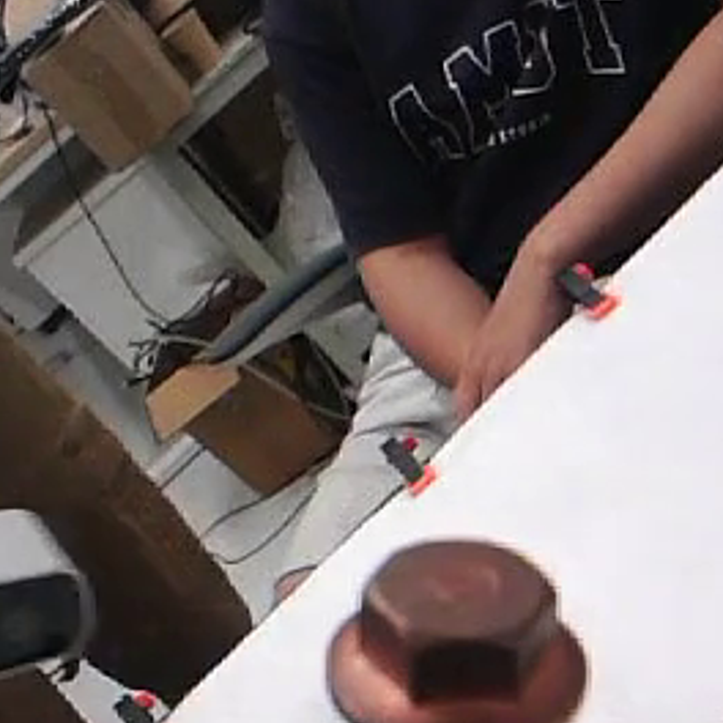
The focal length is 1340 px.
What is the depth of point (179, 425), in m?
1.833
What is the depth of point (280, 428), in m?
1.841
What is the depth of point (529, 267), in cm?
85.0
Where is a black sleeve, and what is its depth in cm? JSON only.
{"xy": [379, 184], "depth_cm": 103.4}
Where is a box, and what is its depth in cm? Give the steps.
Location: (110, 80)
Endpoints: (71, 124), (158, 41)
Span in the image = sqrt((158 - 71)^2 + (124 - 41)^2) = 120 px
Actual span ≈ 16.1 cm
Depth = focal length * actual span / span in the image = 1340 * 16.1 / 120 = 179.8 cm
